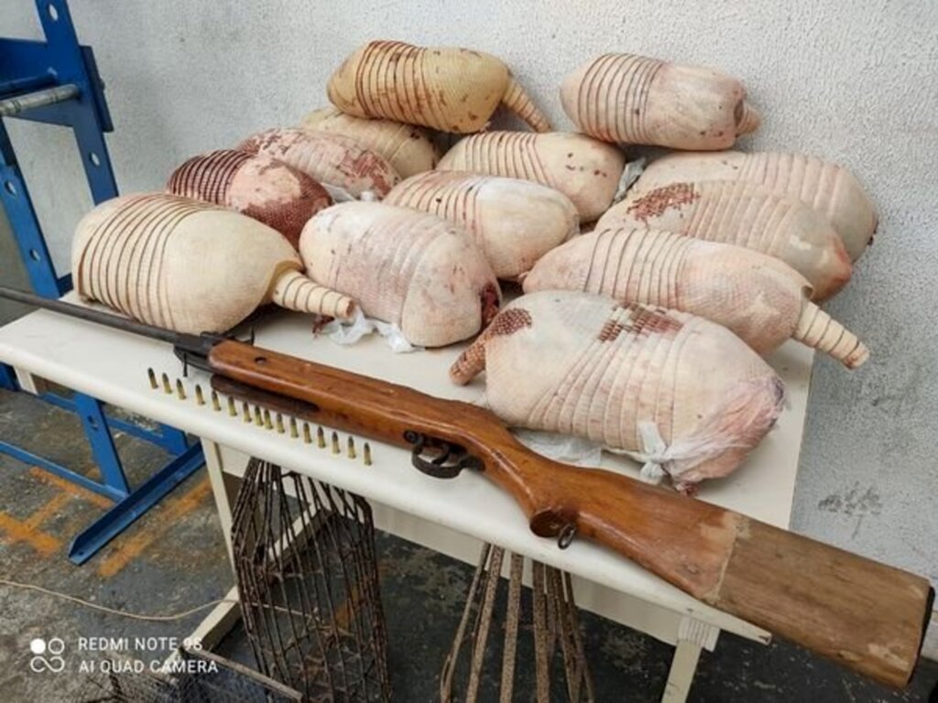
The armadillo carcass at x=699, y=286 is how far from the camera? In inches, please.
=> 41.2in
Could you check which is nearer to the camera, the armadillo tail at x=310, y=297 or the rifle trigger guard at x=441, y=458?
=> the rifle trigger guard
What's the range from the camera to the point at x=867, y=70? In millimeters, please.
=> 1223mm
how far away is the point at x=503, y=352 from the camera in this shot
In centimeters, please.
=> 100.1cm
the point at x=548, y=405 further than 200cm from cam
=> no
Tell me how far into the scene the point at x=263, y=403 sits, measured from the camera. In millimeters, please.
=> 1047mm
